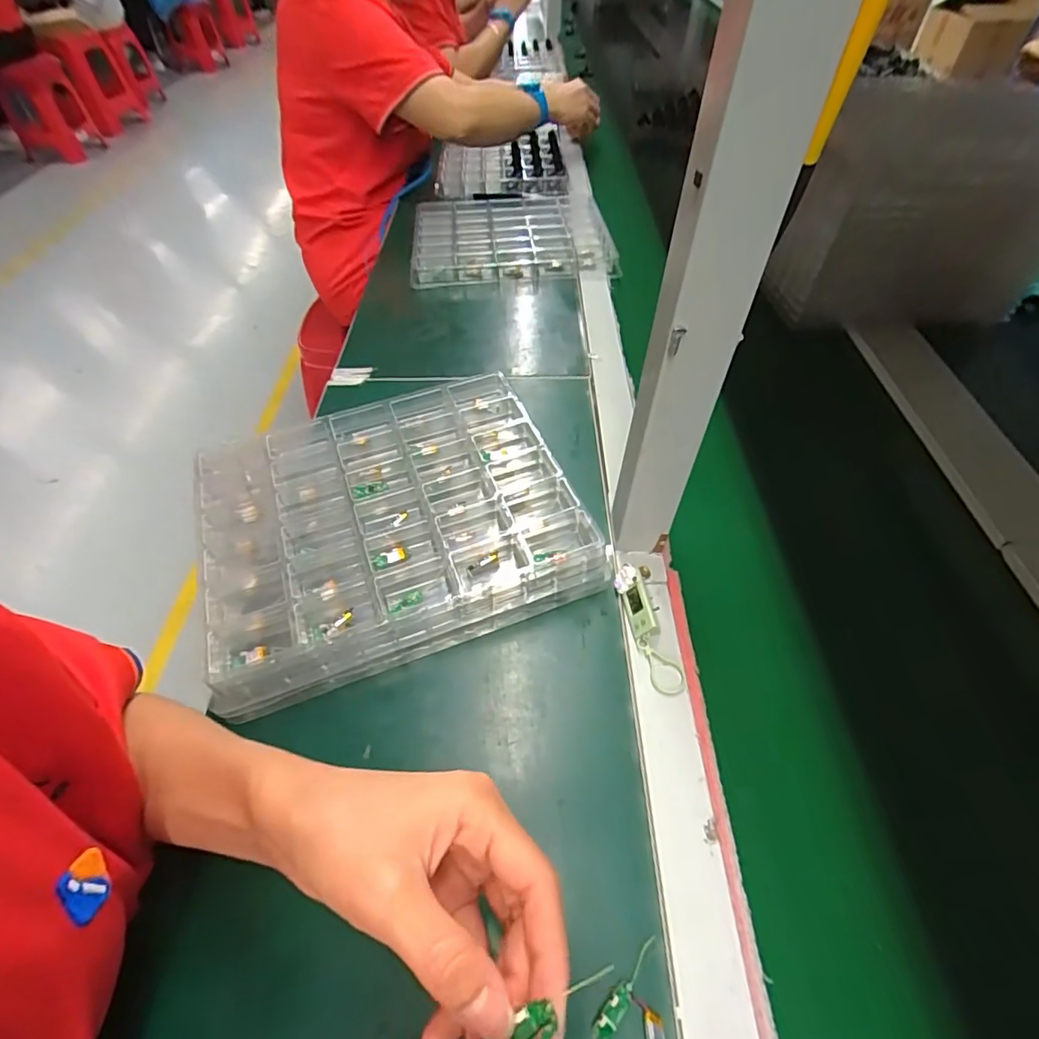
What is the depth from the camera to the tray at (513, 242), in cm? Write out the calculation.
Opposite edges: (411, 247), (608, 230)
Real size parallel to the image plane: about 30.6 cm
Size in pixels = sqrt((608 - 411)^2 + (247 - 230)^2) = 198 px
Focal length: about 540 px
Distance = focal length * real size / size in pixels = 540 * 30.6 / 198 = 83.5 cm
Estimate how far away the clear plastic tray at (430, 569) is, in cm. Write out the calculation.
Opposite edges: (206, 666), (596, 524)
Real size parallel to the image plane: about 35.6 cm
Size in pixels = sqrt((596 - 206)^2 + (666 - 524)^2) = 415 px
Distance = focal length * real size / size in pixels = 540 * 35.6 / 415 = 46.3 cm
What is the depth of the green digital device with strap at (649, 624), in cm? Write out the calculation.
Opposite edges: (627, 562), (670, 696)
Real size parallel to the image plane: about 10.7 cm
Size in pixels = sqrt((670 - 627)^2 + (696 - 562)^2) = 141 px
Distance = focal length * real size / size in pixels = 540 * 10.7 / 141 = 41.0 cm
